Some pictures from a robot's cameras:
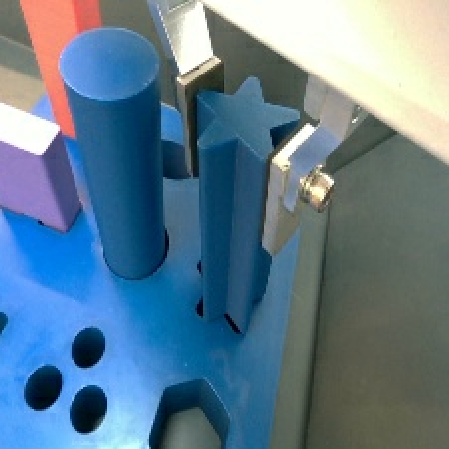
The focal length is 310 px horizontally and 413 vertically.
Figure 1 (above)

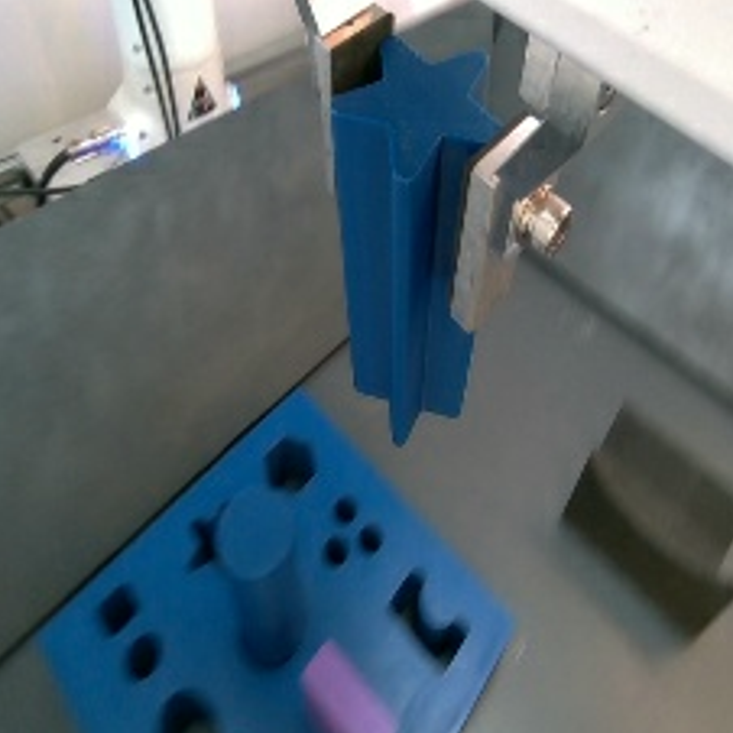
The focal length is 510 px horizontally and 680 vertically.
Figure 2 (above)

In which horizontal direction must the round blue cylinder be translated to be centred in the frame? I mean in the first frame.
Right.
